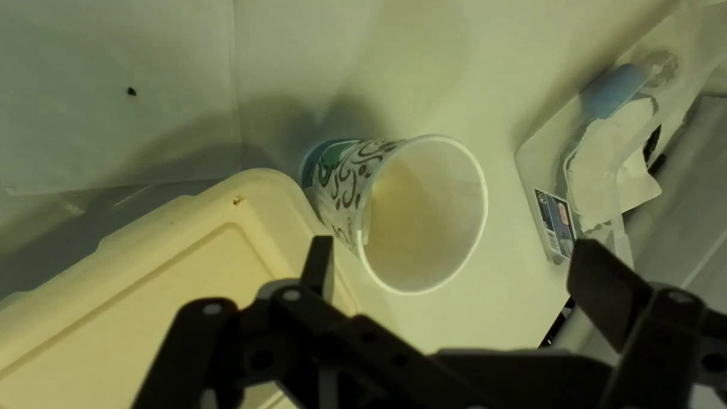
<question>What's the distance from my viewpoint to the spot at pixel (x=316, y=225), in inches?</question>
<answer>Roughly 10.7 inches.</answer>
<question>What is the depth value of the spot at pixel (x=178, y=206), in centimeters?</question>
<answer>Roughly 22.9 centimeters.</answer>
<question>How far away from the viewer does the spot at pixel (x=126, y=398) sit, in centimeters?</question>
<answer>Roughly 28.6 centimeters.</answer>
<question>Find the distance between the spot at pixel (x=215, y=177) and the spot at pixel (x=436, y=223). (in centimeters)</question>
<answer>Roughly 14.4 centimeters.</answer>
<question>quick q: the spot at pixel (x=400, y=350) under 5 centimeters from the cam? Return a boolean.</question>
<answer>False</answer>
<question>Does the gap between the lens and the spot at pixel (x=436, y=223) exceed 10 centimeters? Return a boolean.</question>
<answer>True</answer>
